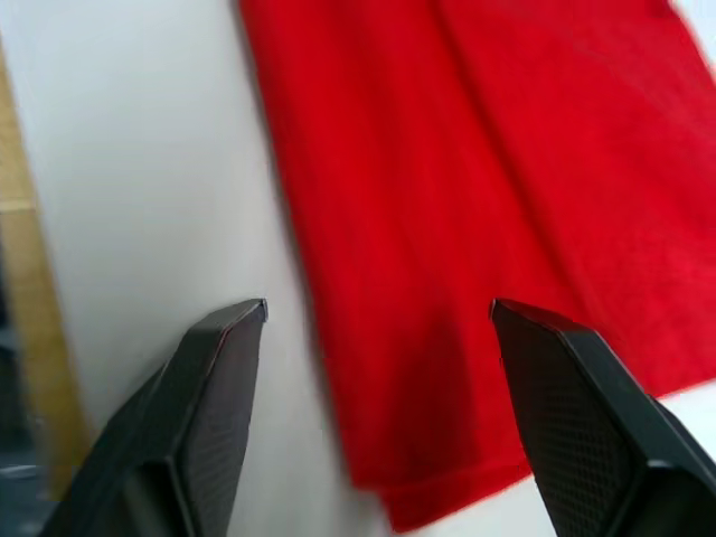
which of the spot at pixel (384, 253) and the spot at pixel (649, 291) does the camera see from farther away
The spot at pixel (649, 291).
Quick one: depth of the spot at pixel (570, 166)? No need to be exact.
~0.15 metres.
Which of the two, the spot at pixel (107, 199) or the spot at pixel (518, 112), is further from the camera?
The spot at pixel (518, 112).
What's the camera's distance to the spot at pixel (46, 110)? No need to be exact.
~0.10 metres.
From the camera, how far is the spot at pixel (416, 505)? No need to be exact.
~0.09 metres.
